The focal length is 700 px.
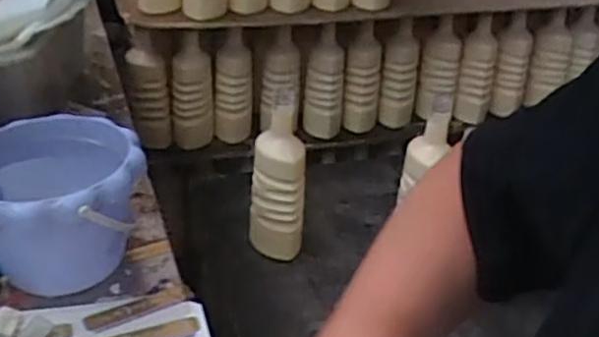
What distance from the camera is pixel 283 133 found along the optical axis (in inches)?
39.69

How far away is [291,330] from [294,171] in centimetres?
22.5

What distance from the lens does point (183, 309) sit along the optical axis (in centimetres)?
58.4

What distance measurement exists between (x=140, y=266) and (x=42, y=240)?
4.55 inches

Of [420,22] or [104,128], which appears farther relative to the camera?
[420,22]

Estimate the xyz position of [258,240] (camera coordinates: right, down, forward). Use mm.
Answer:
(-65, 113, 1095)

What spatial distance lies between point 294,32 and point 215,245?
455 mm

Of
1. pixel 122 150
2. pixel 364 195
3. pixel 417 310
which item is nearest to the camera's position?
pixel 417 310

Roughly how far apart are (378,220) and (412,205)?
2.469 ft

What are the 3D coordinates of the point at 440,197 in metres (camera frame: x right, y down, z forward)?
(0.089, 0.019, 0.446)

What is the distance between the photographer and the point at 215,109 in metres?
1.472

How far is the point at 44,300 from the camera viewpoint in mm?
580

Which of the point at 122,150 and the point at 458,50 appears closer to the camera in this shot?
the point at 122,150

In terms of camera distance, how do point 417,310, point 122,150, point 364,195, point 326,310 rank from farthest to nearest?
1. point 364,195
2. point 326,310
3. point 122,150
4. point 417,310

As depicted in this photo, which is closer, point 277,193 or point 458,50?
point 277,193

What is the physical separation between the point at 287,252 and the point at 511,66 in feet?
2.463

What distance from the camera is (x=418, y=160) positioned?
1.040 meters

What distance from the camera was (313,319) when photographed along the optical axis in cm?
97.3

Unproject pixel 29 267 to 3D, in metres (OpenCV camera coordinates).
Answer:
(-0.223, 0.082, 0.571)

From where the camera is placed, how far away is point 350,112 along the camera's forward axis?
4.965 feet

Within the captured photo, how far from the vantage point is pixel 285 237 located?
1.053 m

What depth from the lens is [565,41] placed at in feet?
5.159

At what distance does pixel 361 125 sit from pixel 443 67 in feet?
0.697
